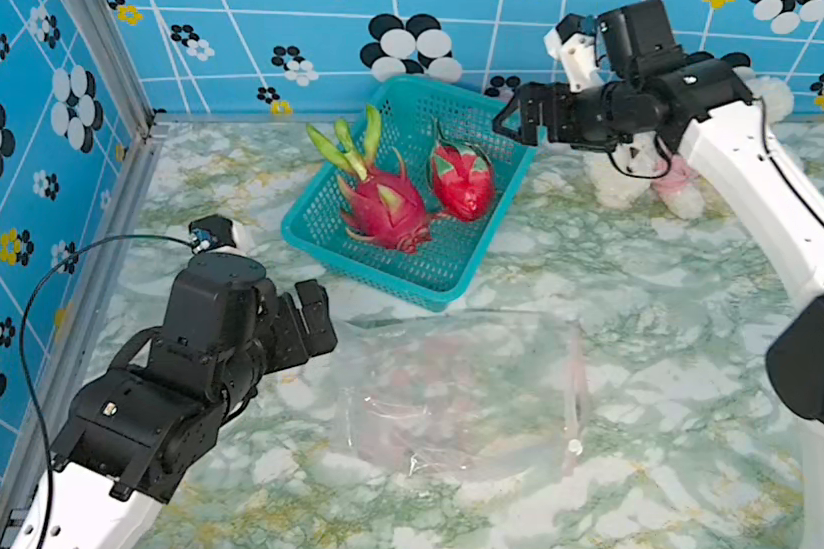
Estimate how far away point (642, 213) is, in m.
1.107
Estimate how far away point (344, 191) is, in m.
0.996
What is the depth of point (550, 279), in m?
1.039
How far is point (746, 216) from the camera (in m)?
0.601
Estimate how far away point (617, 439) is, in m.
0.890
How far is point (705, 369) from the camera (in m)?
0.947
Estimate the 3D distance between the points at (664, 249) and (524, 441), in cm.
35.5
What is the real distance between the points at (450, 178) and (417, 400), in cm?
30.5
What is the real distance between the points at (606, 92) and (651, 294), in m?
0.381
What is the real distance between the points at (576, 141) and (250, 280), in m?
0.398
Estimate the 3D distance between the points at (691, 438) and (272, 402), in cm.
51.8
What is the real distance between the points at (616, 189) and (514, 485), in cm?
44.3
